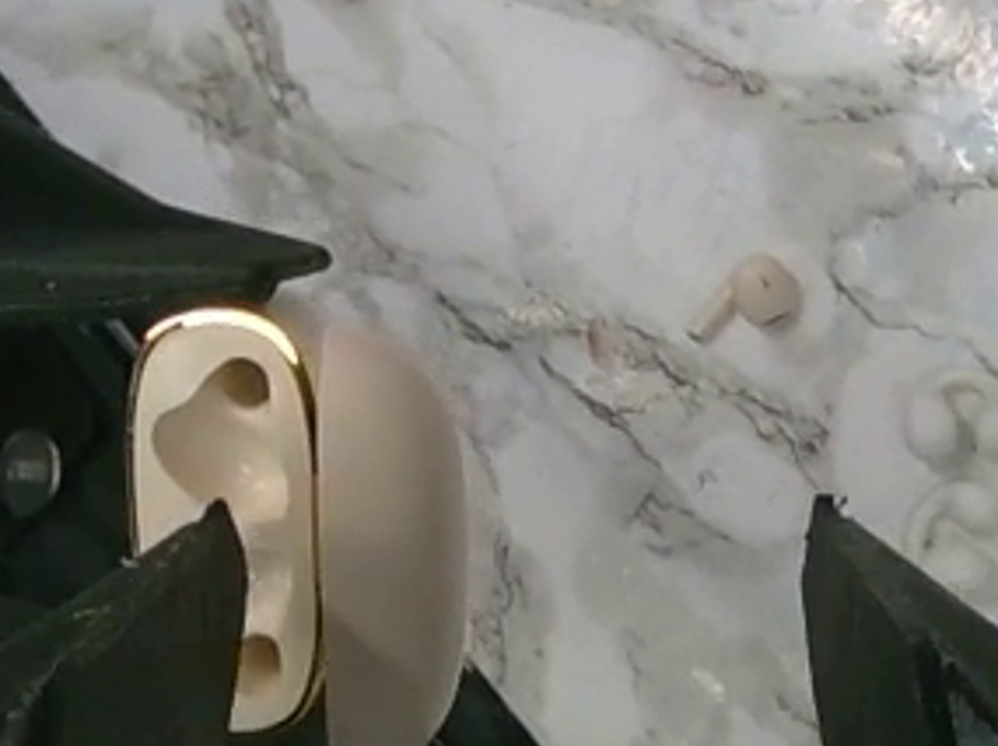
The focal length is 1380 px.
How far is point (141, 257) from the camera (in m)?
0.15
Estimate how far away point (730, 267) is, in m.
0.36
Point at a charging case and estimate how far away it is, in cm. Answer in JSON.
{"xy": [313, 429], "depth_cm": 15.2}
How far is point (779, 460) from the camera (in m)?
0.35
